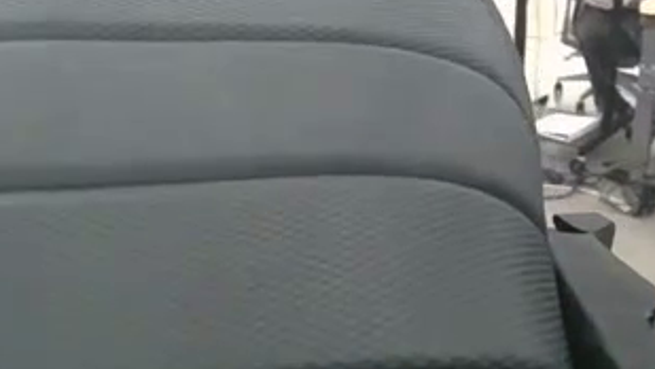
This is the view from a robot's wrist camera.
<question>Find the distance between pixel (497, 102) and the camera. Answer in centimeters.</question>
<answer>8.4 cm</answer>
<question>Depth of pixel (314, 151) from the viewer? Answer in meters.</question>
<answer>0.072 m</answer>
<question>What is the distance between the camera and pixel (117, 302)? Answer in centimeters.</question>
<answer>6.5 cm</answer>
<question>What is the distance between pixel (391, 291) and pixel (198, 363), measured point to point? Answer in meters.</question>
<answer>0.017 m</answer>
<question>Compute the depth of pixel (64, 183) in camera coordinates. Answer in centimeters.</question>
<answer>7.2 cm</answer>
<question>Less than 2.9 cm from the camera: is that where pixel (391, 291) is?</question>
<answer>nope</answer>
